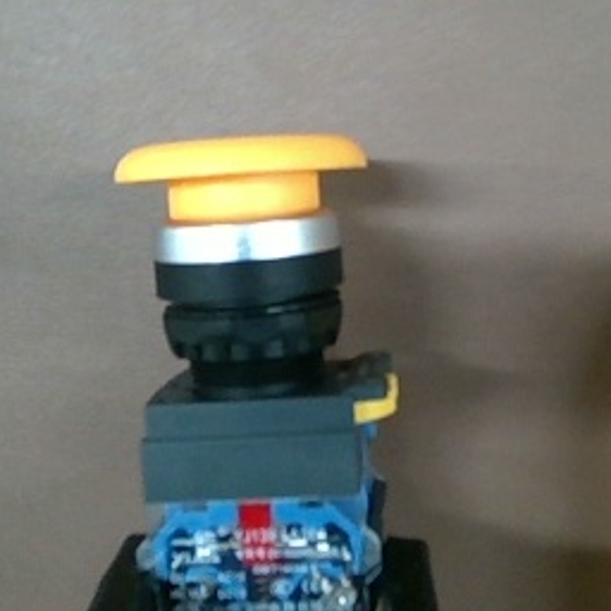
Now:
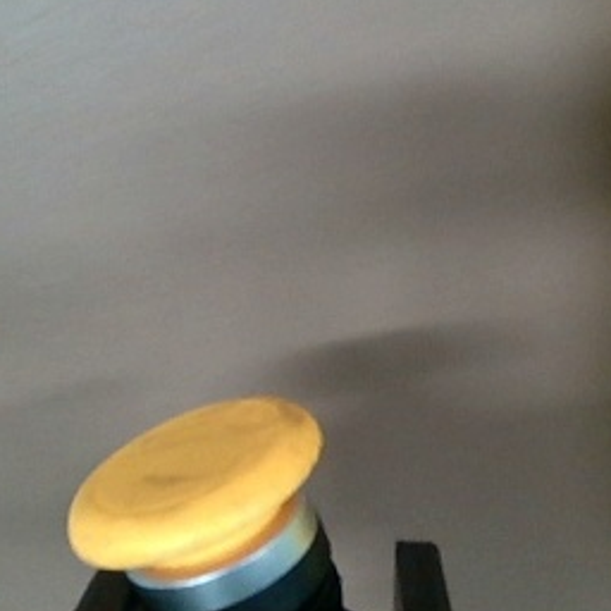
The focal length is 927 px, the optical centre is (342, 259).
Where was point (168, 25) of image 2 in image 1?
[133, 377]
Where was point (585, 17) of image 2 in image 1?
[558, 470]
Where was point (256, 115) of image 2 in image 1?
hidden
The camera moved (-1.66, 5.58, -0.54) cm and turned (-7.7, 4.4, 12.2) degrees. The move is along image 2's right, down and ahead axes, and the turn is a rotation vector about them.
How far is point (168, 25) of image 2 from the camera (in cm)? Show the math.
In image 1: (133, 377)
Lens distortion: small
Corrected for the turn = (133, 377) rotated by (7.7, -4.4, -12.2) degrees = (77, 303)
Disparity in y = 303 - 25 = 278 px
Pixels from centre = 303 - 259 = 44 px
Depth = (focal length × move down - pixels from centre × move ahead) / disparity = (927 × 5.58 - 44 × (-0.54)) / 278 = (5172.66 - (-23.76)) / 278 = 5196.42 / 278 = 18.7 cm
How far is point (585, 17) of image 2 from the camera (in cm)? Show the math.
In image 1: (558, 470)
Lens distortion: small
Corrected for the turn = (558, 470) rotated by (7.7, -4.4, -12.2) degrees = (507, 300)
Disparity in y = 300 - 17 = 283 px
Pixels from centre = 300 - 259 = 41 px
Depth = (focal length × move down - pixels from centre × move ahead) / disparity = (927 × 5.58 - 41 × (-0.54)) / 283 = (5172.66 - (-22.14)) / 283 = 5194.8 / 283 = 18.4 cm
